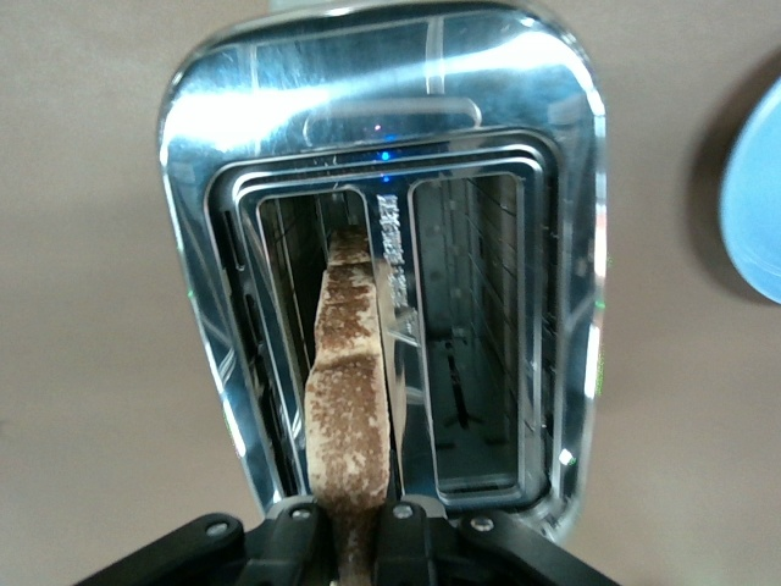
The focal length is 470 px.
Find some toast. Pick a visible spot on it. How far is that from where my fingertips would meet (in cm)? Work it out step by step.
Where the fingertips would meet: pixel (364, 476), depth ≈ 16.4 cm
Toast: pixel (348, 404), depth ≈ 13.4 cm
Ahead = object depth - fingertip depth = 13.4 - 16.4 = -3.0 cm
Right of the fingertips ≈ -0.3 cm
Down from the fingertips ≈ -3.2 cm
Straight-line distance = √(ahead² + right² + down²) = √((-3.0)² + (-0.3)² + (-3.2)²) = 4.4 cm
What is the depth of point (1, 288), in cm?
36.8
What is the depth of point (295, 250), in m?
0.19
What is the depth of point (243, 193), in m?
0.16
